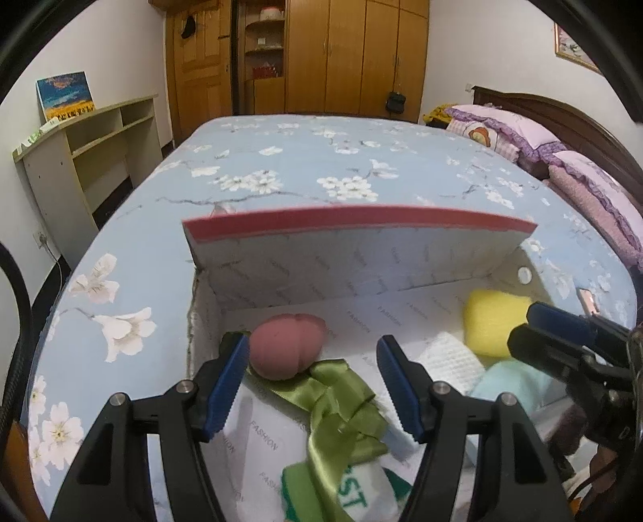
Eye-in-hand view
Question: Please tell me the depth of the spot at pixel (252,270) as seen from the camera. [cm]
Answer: Somewhere near 14.6 centimeters.

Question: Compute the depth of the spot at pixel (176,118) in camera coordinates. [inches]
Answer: Roughly 91.9 inches from the viewpoint.

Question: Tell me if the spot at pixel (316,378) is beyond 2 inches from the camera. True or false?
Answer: true

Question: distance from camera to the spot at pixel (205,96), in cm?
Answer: Approximately 216.0 centimeters.

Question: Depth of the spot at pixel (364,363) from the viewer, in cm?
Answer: The spot at pixel (364,363) sits about 16.2 centimeters away.

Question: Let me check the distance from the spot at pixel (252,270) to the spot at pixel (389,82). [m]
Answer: About 3.039 meters.

